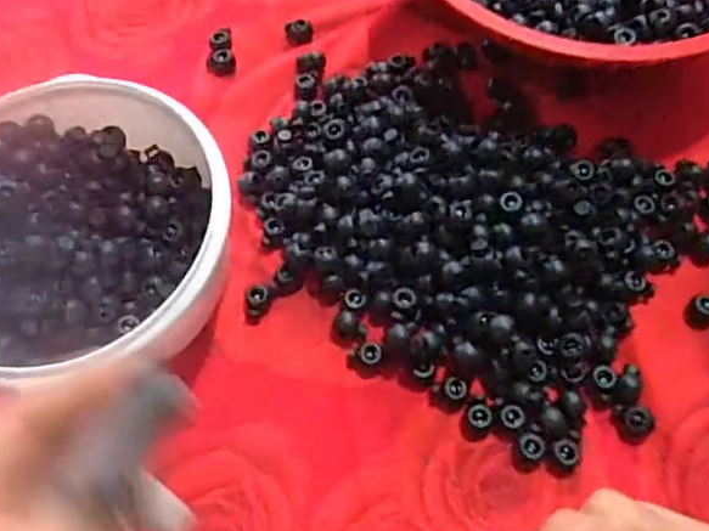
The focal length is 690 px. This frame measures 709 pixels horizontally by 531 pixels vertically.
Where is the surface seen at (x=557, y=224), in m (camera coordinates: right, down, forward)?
(0.110, -0.023, 0.374)

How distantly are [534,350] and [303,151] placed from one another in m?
0.179

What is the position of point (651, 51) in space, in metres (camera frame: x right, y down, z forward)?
(0.158, -0.114, 0.359)

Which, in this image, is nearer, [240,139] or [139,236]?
[139,236]

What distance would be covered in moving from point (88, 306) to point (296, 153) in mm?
149

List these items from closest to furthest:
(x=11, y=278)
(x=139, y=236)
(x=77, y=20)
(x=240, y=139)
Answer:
(x=11, y=278) → (x=139, y=236) → (x=240, y=139) → (x=77, y=20)

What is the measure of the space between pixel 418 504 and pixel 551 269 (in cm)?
13.9

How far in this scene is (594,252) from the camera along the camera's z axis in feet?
1.208

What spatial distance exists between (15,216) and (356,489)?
0.221 meters

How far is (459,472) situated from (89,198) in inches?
9.62

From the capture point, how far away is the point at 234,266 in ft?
1.326

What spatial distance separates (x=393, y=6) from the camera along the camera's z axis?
0.466m

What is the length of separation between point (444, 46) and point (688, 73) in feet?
0.536

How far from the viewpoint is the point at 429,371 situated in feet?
1.239

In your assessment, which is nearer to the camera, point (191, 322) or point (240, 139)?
point (191, 322)

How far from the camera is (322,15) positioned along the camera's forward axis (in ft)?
1.556

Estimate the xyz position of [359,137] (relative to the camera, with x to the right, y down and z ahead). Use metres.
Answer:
(0.003, -0.078, 0.416)

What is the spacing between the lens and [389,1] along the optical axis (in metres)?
0.468

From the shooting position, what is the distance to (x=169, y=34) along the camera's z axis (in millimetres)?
474

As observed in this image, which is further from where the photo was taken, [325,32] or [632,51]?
[325,32]

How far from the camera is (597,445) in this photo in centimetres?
36.5

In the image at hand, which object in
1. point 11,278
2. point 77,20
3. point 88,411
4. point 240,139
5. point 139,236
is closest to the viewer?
point 88,411

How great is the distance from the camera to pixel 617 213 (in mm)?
385
